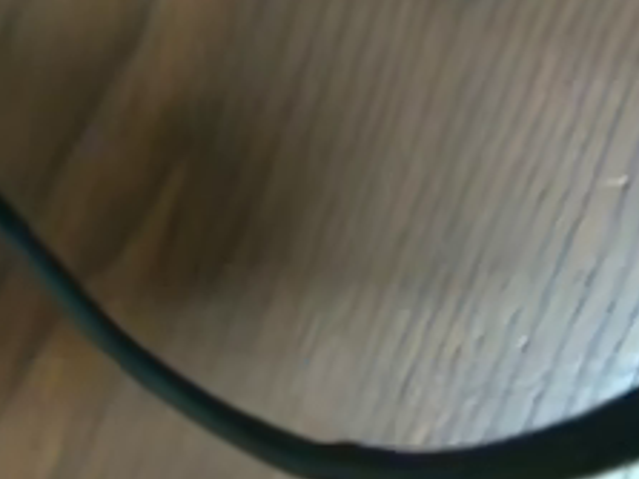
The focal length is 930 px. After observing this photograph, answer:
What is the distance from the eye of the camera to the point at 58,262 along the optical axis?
0.196 meters

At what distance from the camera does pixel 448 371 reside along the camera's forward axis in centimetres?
19.1

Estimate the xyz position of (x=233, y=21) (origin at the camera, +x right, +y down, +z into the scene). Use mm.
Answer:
(-18, -45, 189)

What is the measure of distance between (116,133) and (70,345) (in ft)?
0.149

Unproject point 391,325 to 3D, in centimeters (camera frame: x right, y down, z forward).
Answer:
(1.4, 1.7, 19.1)

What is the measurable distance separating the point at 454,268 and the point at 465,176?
0.061 feet

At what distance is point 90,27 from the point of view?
192 mm

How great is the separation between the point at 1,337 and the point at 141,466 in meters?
0.040

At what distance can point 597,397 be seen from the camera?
18.8cm

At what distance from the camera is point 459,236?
0.617 feet

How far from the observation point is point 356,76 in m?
0.188

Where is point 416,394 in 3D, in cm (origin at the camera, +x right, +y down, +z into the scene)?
(1.9, 3.0, 19.2)

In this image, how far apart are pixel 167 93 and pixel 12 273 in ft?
0.165

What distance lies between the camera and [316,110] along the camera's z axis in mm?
189

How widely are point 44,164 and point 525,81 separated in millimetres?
101

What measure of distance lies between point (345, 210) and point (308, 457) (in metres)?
0.050

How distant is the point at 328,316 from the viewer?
7.56 inches

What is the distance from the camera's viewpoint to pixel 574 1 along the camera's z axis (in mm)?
182
